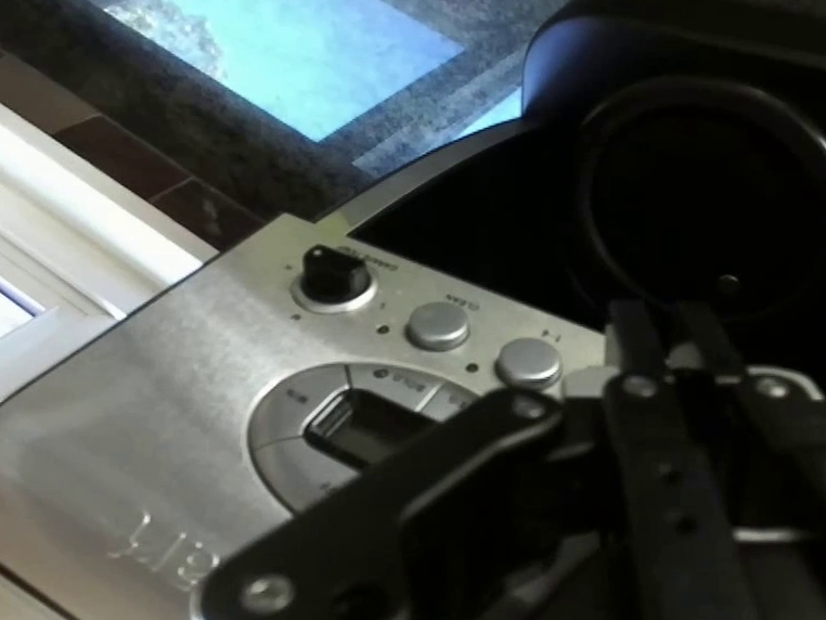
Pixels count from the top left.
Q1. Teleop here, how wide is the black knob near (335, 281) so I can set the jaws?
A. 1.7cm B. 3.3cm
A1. A

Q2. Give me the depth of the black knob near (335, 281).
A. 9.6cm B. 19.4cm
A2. B

